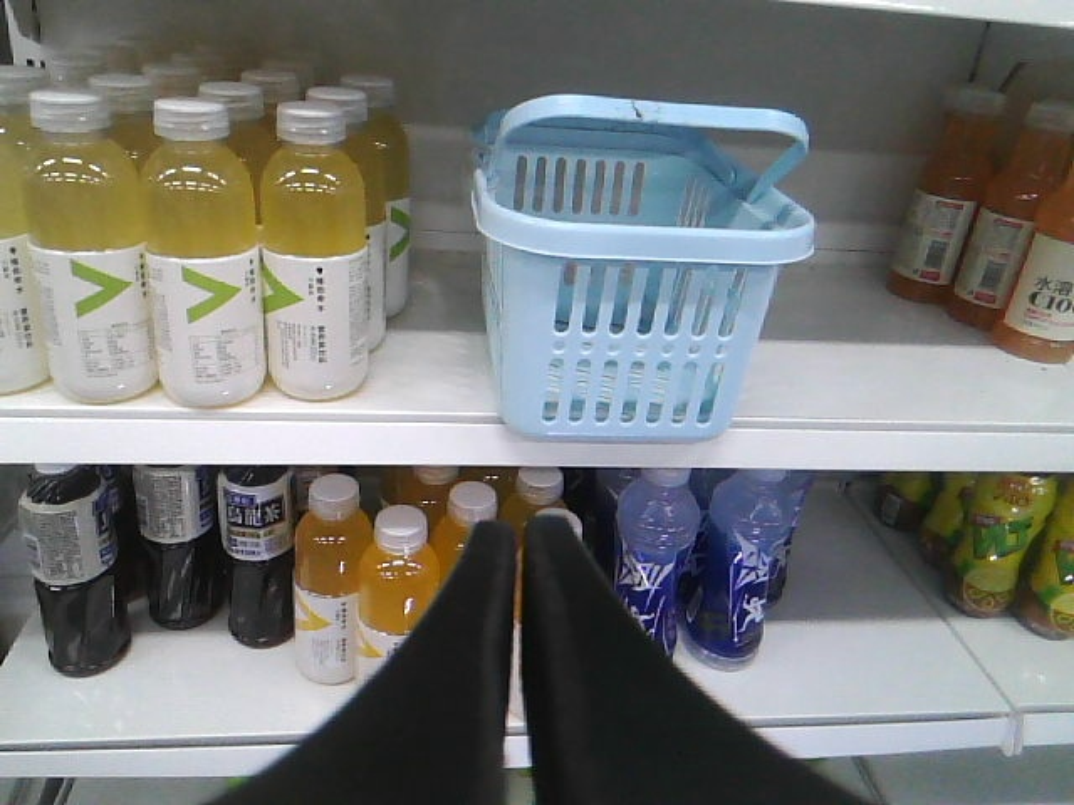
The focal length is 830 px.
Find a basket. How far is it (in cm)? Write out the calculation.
Position in the image: (621, 363)
Edges: (638, 441), (646, 101)
Apparent size = sqrt((646 - 638)^2 + (441 - 101)^2) = 340 px
Actual size ≈ 21.0 cm
Distance = focal length * actual size / apparent size = 830 * 21.0 / 340 = 51.3 cm
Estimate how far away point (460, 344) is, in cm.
64.9
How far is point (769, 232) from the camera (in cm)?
44.8
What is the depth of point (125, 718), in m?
0.667
